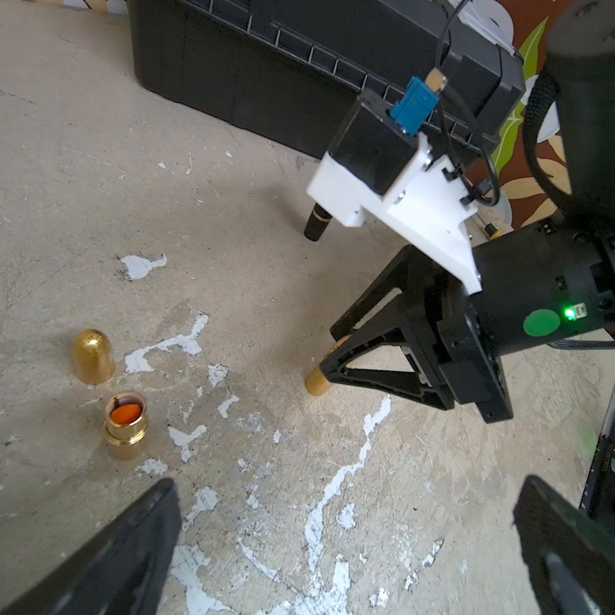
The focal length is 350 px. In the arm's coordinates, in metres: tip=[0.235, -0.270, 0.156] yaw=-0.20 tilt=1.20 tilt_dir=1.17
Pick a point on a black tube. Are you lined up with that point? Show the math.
Black tube: pixel (316, 227)
Going straight down, the gripper lands at: (242, 551)
Error right in the image ≈ 0.019 m
Error up in the image ≈ 0.249 m
Image right, in the arm's axes = (cos(yaw), sin(yaw)) = (cos(-0.20), sin(-0.20)) = (0.980, -0.199)
Image up, in the arm's axes = (-sin(yaw), cos(yaw)) = (0.199, 0.980)
Move = error right * image right + error up * image up = 0.019 * (0.980, -0.199) + 0.249 * (0.199, 0.980) = (0.068, 0.240) m
Target = tip + move = (0.235, -0.270) + (0.068, 0.240) = (0.303, -0.030) m
Length of the move = sqrt(0.068^2 + 0.240^2) = 0.249 m
Lined up (within 0.02 m)? 0.249 >= 0.02, so no
